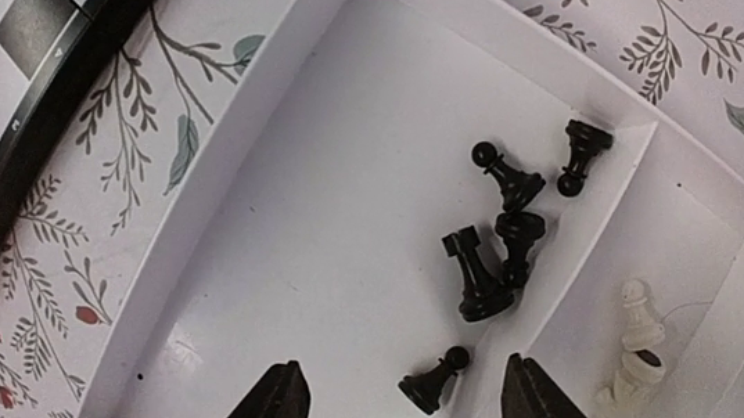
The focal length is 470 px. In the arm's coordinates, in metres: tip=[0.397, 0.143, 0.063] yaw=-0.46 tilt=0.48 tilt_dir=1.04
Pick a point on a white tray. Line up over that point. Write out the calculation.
White tray: at (297, 249)
Going straight down, the gripper lands at: (394, 311)
Gap right in the image ≈ -0.031 m
Gap up in the image ≈ 0.022 m
Image right, in the arm's axes = (cos(yaw), sin(yaw)) = (cos(-0.46), sin(-0.46)) = (0.896, -0.444)
Image up, in the arm's axes = (-sin(yaw), cos(yaw)) = (0.444, 0.896)
Move = gap right * image right + gap up * image up = -0.031 * (0.896, -0.444) + 0.022 * (0.444, 0.896) = (-0.018, 0.033) m
New position = tip + move = (0.397, 0.143) + (-0.018, 0.033) = (0.379, 0.176) m
Distance to move = sqrt((-0.018)^2 + 0.033^2) = 0.038 m
Already lined up (within 0.02 m)? 0.038 >= 0.02, so no
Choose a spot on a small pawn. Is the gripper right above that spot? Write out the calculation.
Small pawn: at (423, 388)
Going straight down, the gripper lands at: (394, 311)
Gap right in the image ≈ 0.008 m
Gap up in the image ≈ -0.024 m
Image right, in the arm's axes = (cos(yaw), sin(yaw)) = (cos(-0.46), sin(-0.46)) = (0.896, -0.444)
Image up, in the arm's axes = (-sin(yaw), cos(yaw)) = (0.444, 0.896)
Move = gap right * image right + gap up * image up = 0.008 * (0.896, -0.444) + (-0.024) * (0.444, 0.896) = (-0.003, -0.025) m
New position = tip + move = (0.397, 0.143) + (-0.003, -0.025) = (0.394, 0.118) m
Distance to move = sqrt((-0.003)^2 + (-0.025)^2) = 0.025 m
Lined up (within 0.02 m)? 0.025 >= 0.02, so no
